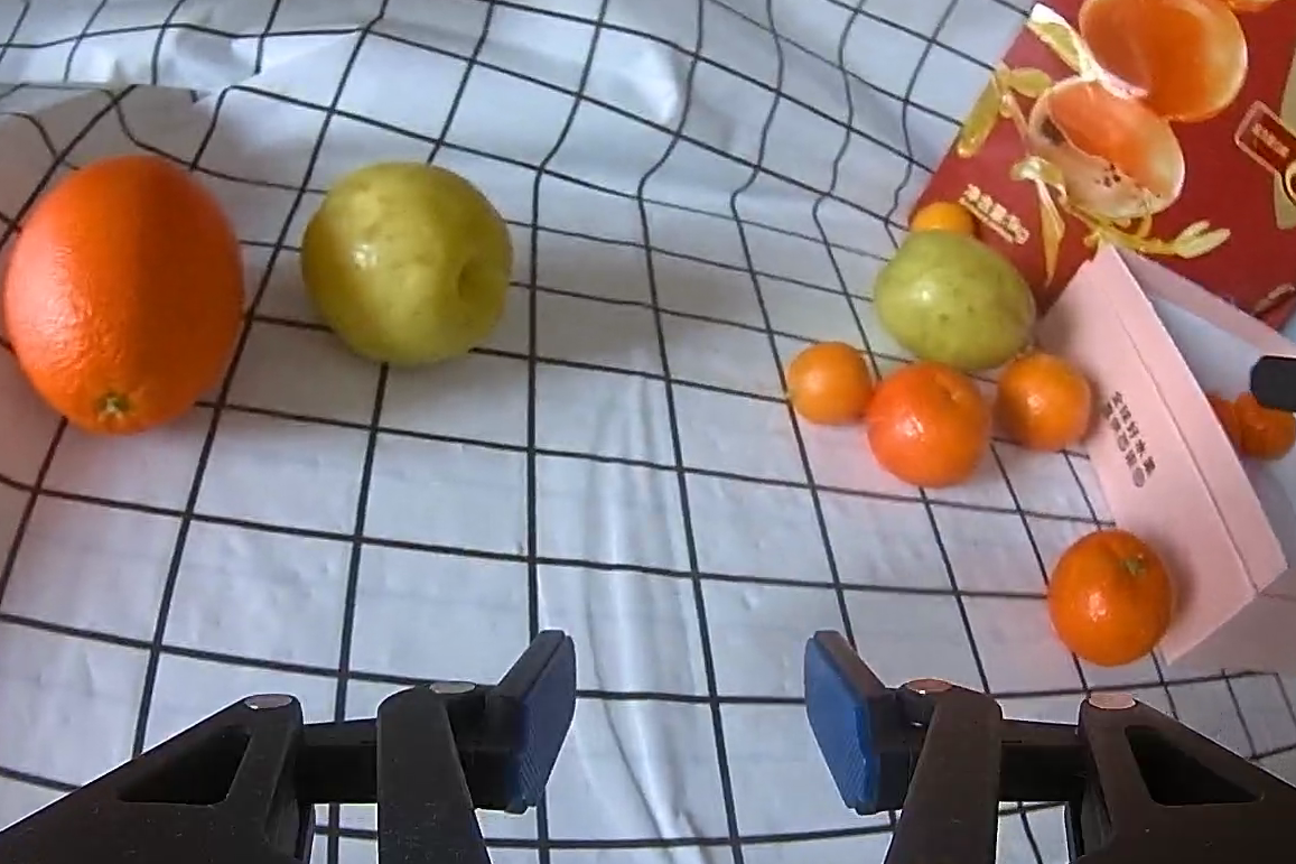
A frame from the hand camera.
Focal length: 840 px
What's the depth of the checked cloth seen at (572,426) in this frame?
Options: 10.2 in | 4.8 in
10.2 in
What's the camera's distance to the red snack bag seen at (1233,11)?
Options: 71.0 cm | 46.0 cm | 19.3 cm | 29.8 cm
29.8 cm
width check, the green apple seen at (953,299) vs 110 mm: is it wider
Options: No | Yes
No
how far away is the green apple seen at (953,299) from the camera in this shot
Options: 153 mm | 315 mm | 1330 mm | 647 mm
315 mm
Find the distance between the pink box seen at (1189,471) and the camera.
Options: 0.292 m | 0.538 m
0.292 m
